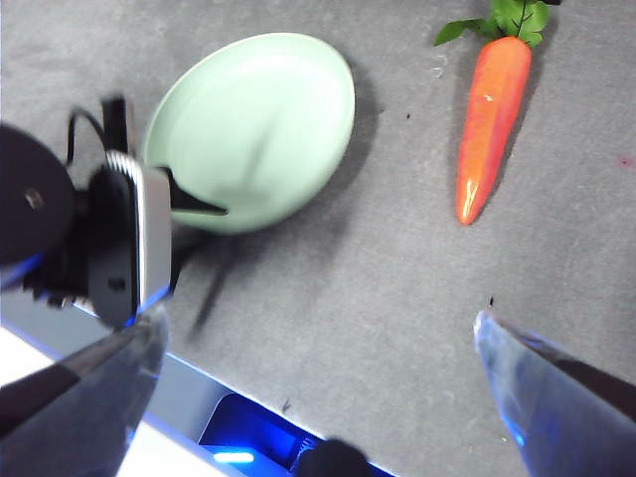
1. How far do you reckon the carrot seen at <493, 120> is from the green plate seen at <257, 120>?
It comes to 208 millimetres.
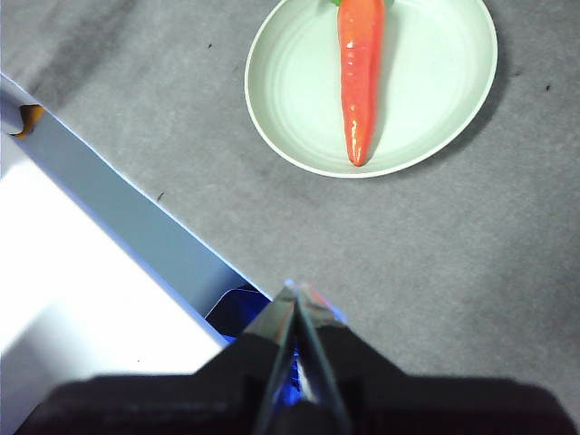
2. How far do you reckon the plate seen at <435, 82> is from the carrot seen at <360, 73>?
It comes to 62 millimetres.
